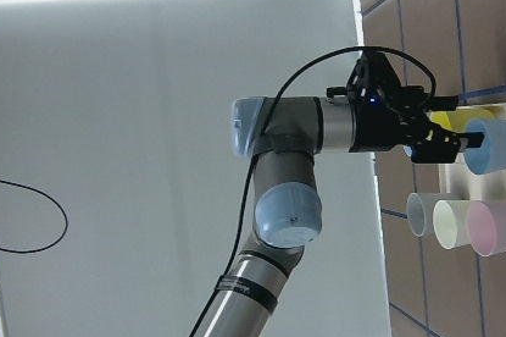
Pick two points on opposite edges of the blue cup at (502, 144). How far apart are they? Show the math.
Actual span ≈ 6.4 cm
Edge pixels: (502, 120), (502, 169)
Span in pixels = 169 - 120 = 49 px
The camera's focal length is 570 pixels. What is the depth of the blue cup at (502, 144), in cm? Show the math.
Distance = focal length · actual span / span in pixels = 570 · 6.4 / 49 = 74.4 cm
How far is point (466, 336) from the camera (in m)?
1.037
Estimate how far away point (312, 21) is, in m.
1.639
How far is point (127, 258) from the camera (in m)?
1.542
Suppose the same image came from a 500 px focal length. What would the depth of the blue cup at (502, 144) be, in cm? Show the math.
Distance = focal length · actual span / span in pixels = 500 · 6.4 / 49 = 65.3 cm
